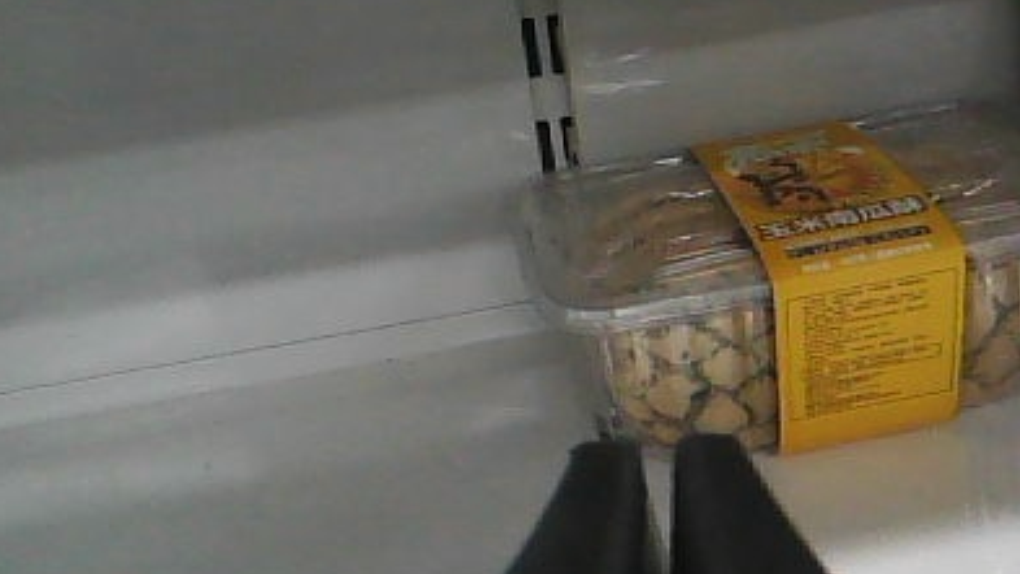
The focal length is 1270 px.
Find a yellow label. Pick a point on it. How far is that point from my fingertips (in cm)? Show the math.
Where the fingertips would meet: pixel (649, 536), depth ≈ 12.0 cm
Yellow label: pixel (865, 255), depth ≈ 46.5 cm
Ahead = object depth - fingertip depth = 46.5 - 12.0 = 34.5 cm
Right of the fingertips ≈ 7.9 cm
Down from the fingertips ≈ -1.6 cm
Straight-line distance = √(ahead² + right² + down²) = √(34.5² + 7.9² + (-1.6)²) = 35.4 cm
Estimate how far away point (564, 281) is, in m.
0.490
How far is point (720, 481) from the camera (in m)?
0.104
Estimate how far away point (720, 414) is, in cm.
50.0
